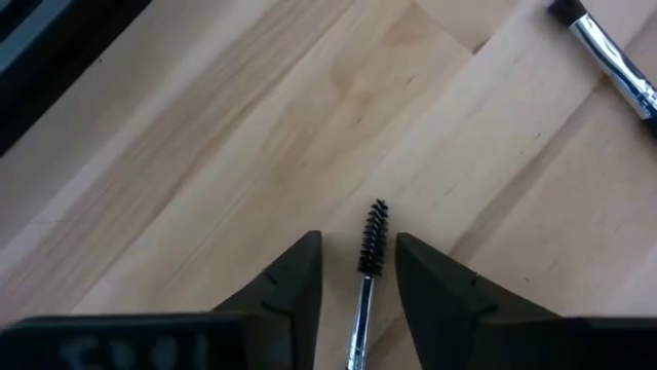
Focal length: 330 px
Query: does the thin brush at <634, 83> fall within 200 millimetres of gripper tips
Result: Yes
